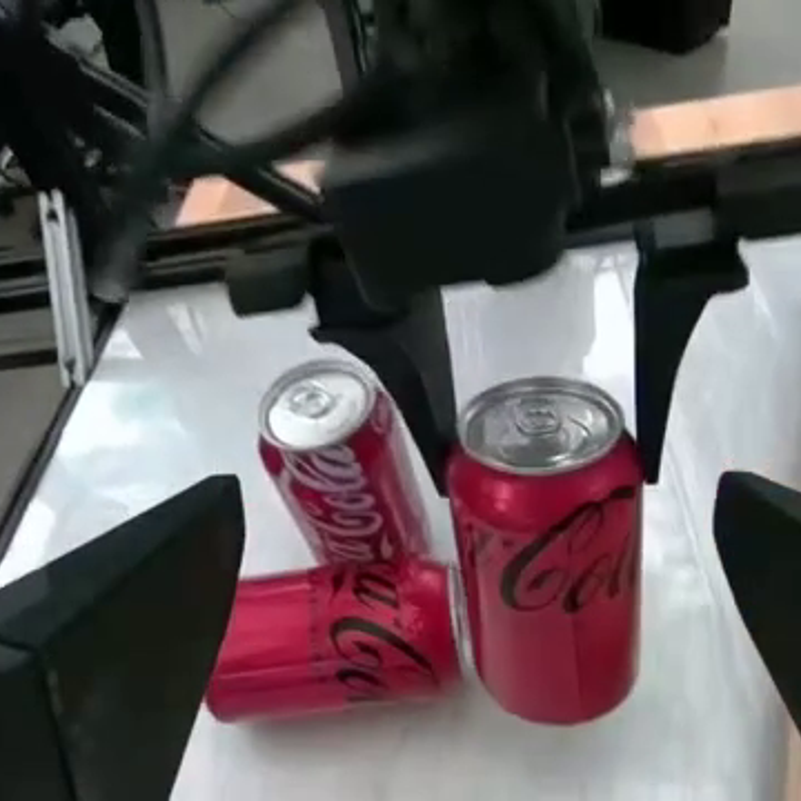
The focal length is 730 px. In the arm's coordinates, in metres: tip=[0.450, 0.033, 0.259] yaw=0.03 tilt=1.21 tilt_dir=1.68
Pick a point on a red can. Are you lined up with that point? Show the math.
Red can: at (337, 644)
Where the gripper would land if lowered straight down: below the picture
Offset right in the picture ≈ -0.081 m
Offset up in the picture ≈ 0.094 m
Picture right, in the arm's axes = (cos(yaw), sin(yaw)) = (cos(0.03), sin(0.03)) = (1.000, 0.030)
Picture up, in the arm's axes = (-sin(yaw), cos(yaw)) = (-0.030, 1.000)
Move = offset right × picture right + offset up × picture up = -0.081 × (1.000, 0.030) + 0.094 × (-0.030, 1.000) = (-0.084, 0.092) m
New position = tip + move = (0.450, 0.033) + (-0.084, 0.092) = (0.366, 0.125) m
Length of the move = √((-0.084)² + 0.092²) = 0.125 m
Lined up (within 0.02 m)? 0.125 ≥ 0.02, so no
